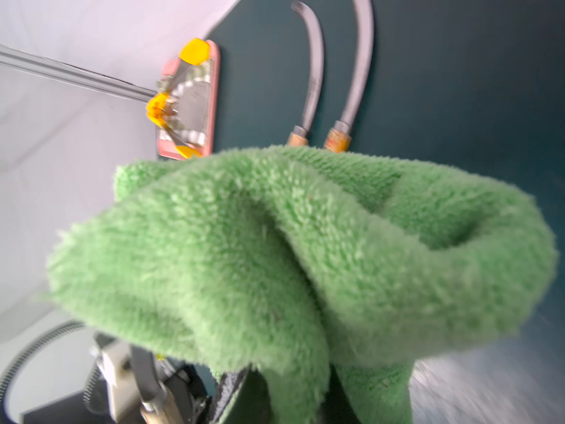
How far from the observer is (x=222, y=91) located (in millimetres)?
446

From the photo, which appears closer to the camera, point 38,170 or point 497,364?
point 497,364

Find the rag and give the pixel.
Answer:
[307,249]

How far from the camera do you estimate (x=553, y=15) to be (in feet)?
0.490

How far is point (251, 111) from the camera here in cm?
37.8

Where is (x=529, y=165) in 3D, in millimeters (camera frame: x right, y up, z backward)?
(166, 29, -158)

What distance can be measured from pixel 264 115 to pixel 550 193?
310 millimetres

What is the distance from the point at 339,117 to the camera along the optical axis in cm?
26.1

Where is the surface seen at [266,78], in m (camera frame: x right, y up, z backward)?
(-0.024, 0.186, -0.354)

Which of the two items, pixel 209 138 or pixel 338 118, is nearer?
pixel 338 118

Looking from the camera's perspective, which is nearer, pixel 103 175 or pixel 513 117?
pixel 513 117

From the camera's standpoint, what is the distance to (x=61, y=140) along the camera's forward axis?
61.4cm

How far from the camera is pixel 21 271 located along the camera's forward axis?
564mm

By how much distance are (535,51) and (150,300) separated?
25.4 cm

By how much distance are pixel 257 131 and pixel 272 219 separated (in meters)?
0.329

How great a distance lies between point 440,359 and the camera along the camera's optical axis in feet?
0.641

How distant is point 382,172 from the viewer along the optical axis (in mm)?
76

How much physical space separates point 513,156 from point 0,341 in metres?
0.933
